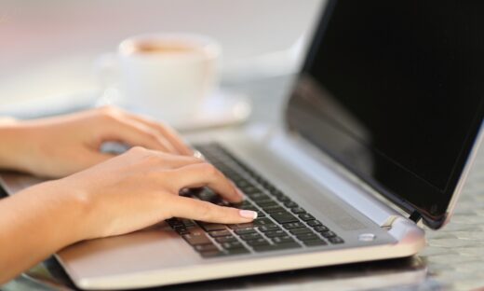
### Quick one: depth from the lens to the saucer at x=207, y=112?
138 cm.

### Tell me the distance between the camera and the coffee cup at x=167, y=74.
135 cm.

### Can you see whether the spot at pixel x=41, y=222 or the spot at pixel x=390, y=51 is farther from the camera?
The spot at pixel x=390, y=51.

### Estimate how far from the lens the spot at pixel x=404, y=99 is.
112 cm.

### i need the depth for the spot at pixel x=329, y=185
115 cm.

